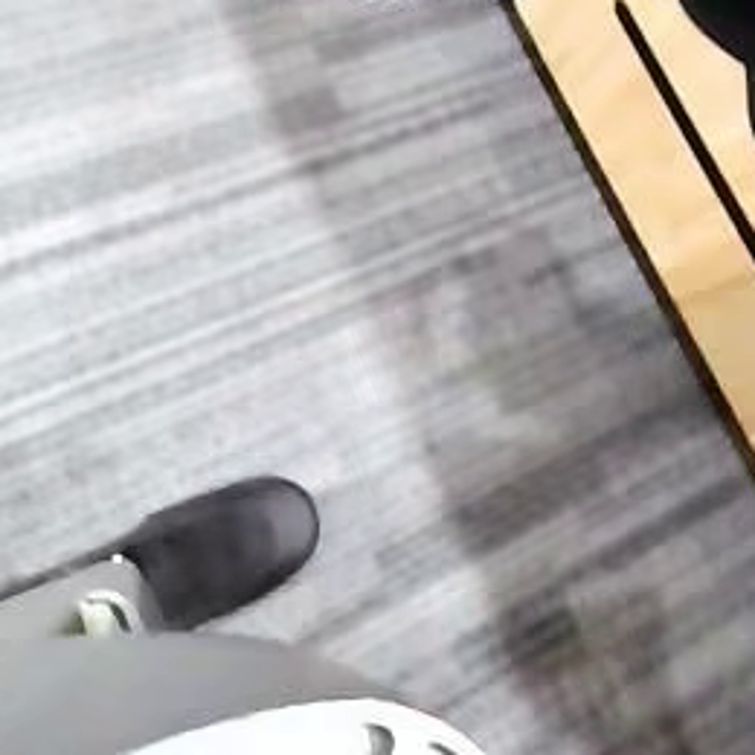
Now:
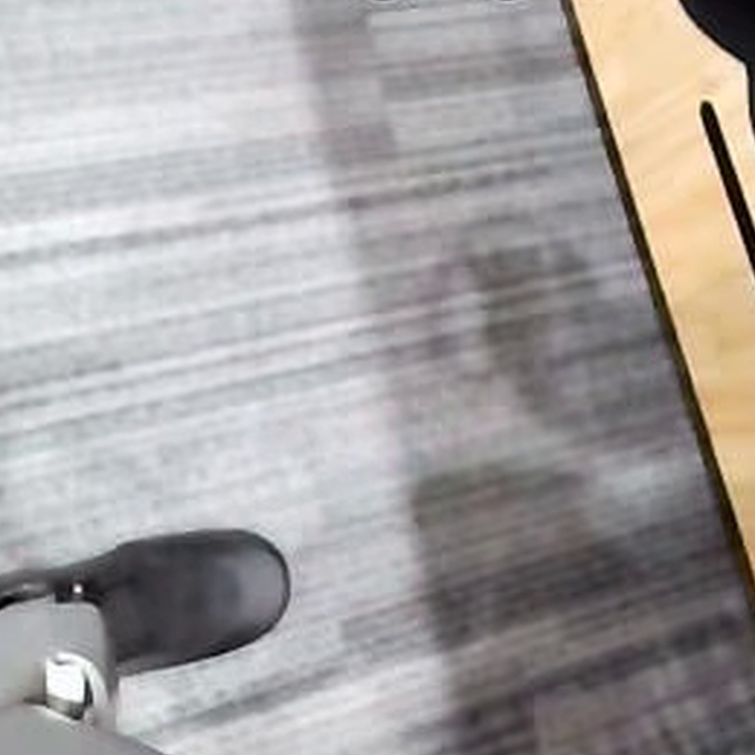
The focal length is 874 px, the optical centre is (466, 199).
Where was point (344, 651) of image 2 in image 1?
[382, 580]
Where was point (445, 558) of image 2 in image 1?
[461, 477]
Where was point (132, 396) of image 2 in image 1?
[135, 382]
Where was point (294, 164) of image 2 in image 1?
[248, 140]
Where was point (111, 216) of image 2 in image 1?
[82, 218]
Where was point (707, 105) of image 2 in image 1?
[624, 3]
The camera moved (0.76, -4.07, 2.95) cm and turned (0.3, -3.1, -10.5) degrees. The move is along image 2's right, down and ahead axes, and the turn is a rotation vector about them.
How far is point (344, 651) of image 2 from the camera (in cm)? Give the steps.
Match in image 1: (382, 580)
Lens distortion: small
Corrected for the turn = (382, 580) rotated by (-0.3, 3.1, 10.5) degrees = (361, 566)
Shift in y = 566 - 651 = -85 px
Pixels from centre = 566 - 199 = 367 px
Depth = (focal length * move down - pixels from centre * move ahead) / shift = (874 * (-4.07) - 367 * 2.95) / (-85) = (-3557.18 - 1082.65) / (-85) = -4639.83 / (-85) = 54.6 cm
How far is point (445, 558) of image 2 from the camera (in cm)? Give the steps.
Match in image 1: (461, 477)
Lens distortion: small
Corrected for the turn = (461, 477) rotated by (-0.3, 3.1, 10.5) degrees = (457, 481)
Shift in y = 481 - 558 = -77 px
Pixels from centre = 481 - 199 = 282 px
Depth = (focal length * move down - pixels from centre * move ahead) / shift = (874 * (-4.07) - 282 * 2.95) / (-77) = (-3557.18 - 831.9) / (-77) = -4389.08 / (-77) = 57.0 cm
